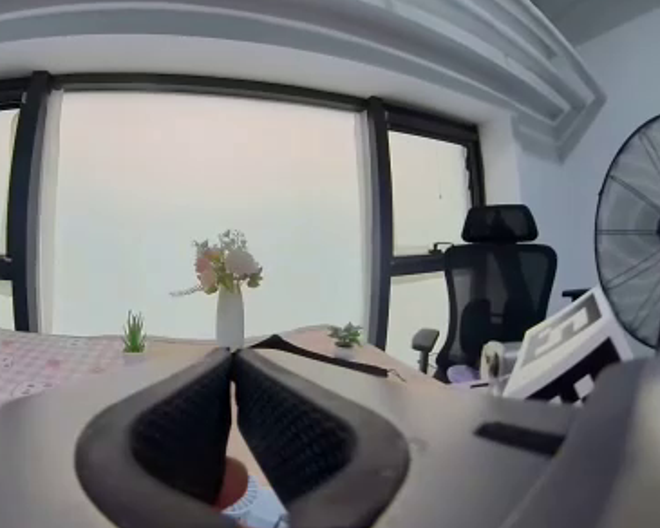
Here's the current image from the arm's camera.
distance from camera to pixel <434, 261>? Give it in cm. -> 171.5
Which is farther out, pixel <143, 170> or pixel <263, 315>? -> pixel <263, 315>
What distance separates pixel <333, 398> from the camera? Give it in cm. -> 8.0
What distance separates pixel <143, 174> from the camera? Give it in cm. -> 92.9
